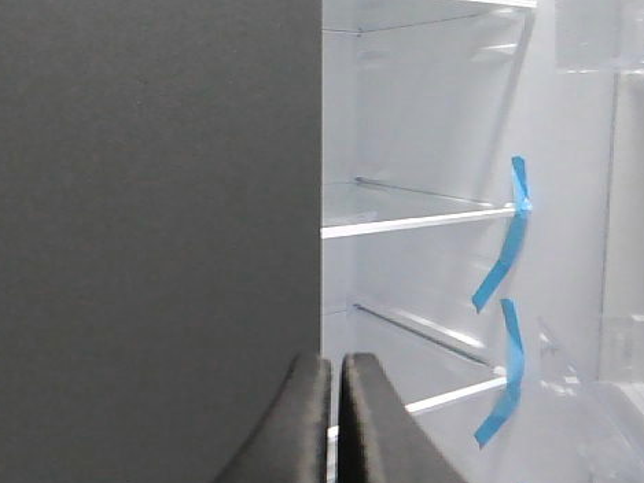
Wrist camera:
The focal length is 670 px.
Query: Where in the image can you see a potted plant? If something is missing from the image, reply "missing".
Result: missing
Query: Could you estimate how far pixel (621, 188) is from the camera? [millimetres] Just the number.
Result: 541
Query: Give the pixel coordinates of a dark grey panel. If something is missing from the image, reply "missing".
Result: (103, 213)
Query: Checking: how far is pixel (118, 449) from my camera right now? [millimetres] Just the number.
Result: 419
